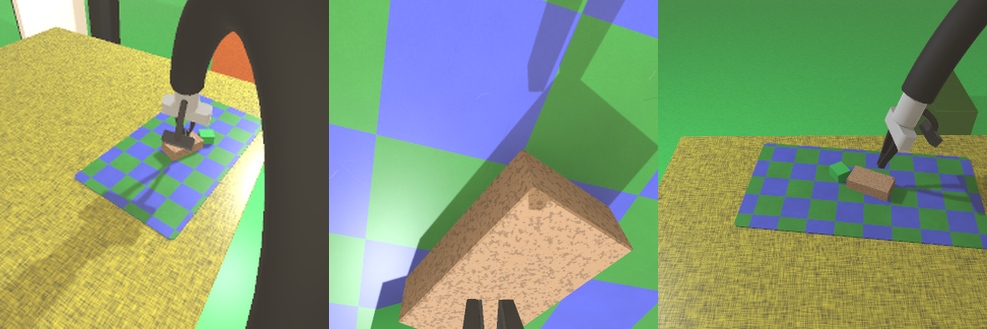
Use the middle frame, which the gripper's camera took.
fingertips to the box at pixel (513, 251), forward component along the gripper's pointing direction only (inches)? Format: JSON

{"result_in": 1.0}

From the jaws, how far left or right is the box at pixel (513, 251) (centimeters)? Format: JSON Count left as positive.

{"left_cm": -1.2}

